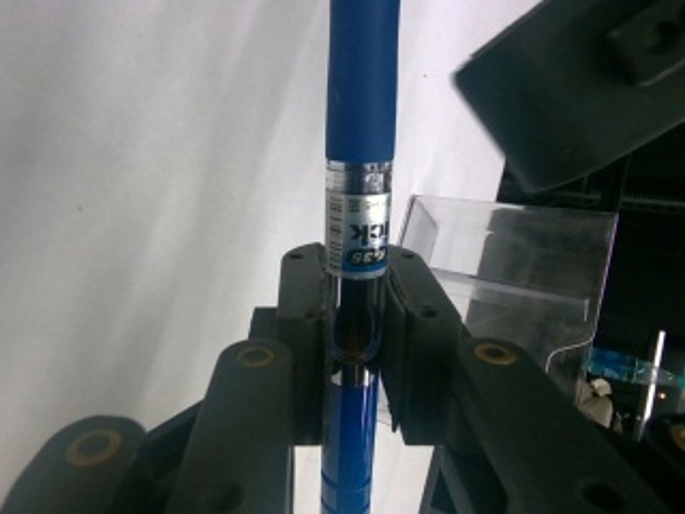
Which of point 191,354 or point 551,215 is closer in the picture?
point 191,354

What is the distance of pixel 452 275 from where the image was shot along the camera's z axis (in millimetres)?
246

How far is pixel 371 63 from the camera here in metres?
0.066

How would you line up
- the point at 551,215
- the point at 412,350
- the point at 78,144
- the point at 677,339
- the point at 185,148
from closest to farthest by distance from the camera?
the point at 412,350, the point at 78,144, the point at 185,148, the point at 551,215, the point at 677,339

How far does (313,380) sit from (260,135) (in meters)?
0.096

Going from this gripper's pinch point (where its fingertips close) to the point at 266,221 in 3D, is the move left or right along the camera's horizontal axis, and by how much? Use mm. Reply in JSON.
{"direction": "left", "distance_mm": 27}

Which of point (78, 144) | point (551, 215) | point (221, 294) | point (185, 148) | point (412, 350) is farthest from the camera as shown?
point (551, 215)

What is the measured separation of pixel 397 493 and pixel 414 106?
0.893 feet

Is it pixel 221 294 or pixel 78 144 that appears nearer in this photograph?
pixel 78 144

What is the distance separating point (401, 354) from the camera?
80 millimetres

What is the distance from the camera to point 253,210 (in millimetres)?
153

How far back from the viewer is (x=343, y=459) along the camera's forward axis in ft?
0.290

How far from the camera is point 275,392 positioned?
2.42 inches

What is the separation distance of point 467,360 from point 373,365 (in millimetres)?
21

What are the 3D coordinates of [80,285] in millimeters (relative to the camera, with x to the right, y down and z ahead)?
(-61, 7, 103)

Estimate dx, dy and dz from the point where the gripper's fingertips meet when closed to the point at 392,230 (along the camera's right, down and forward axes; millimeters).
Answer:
(27, -21, 143)

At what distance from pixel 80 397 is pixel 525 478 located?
4.00 inches

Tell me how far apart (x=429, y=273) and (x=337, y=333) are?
0.024 metres

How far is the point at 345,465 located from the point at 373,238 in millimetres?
44

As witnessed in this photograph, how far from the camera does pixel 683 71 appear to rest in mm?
65

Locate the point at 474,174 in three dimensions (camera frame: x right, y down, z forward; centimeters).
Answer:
(10.4, -6.6, 37.9)

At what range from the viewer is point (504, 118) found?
7.3cm

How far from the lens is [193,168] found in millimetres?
127

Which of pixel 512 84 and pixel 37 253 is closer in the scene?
pixel 512 84

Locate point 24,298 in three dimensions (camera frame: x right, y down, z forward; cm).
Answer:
(-6.7, 0.9, 9.3)

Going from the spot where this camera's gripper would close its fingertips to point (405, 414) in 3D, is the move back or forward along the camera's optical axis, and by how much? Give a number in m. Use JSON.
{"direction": "back", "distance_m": 0.032}

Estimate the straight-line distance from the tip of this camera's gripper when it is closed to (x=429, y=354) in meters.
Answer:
0.040
